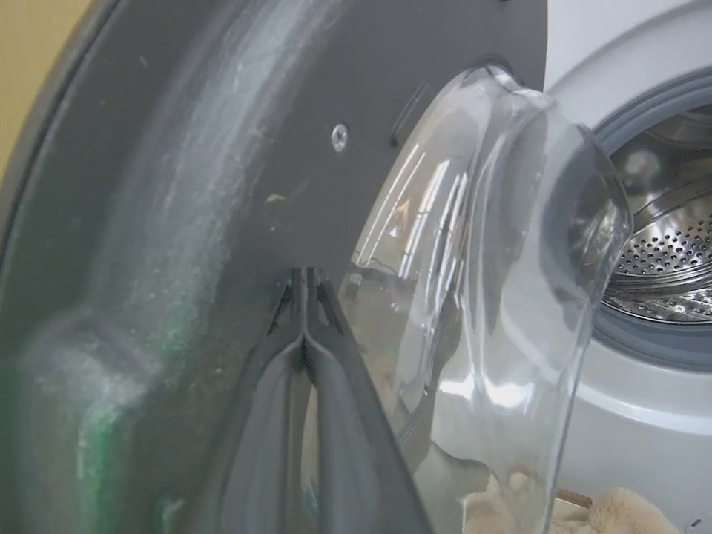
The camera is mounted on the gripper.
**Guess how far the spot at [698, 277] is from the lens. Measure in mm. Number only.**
712

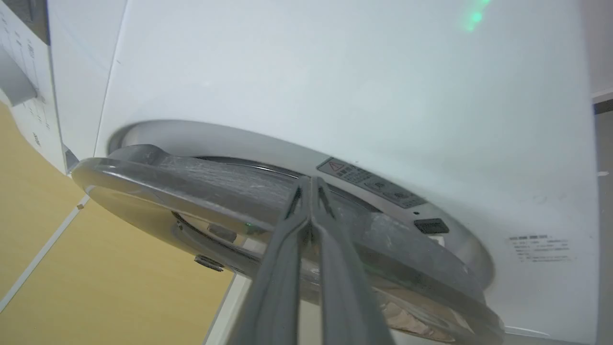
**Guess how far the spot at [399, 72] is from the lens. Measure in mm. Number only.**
87

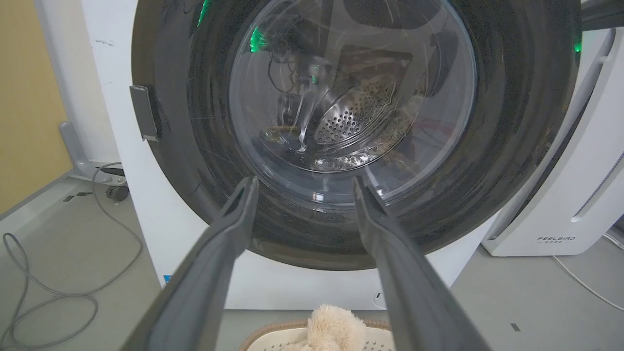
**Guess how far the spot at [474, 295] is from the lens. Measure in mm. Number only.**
629

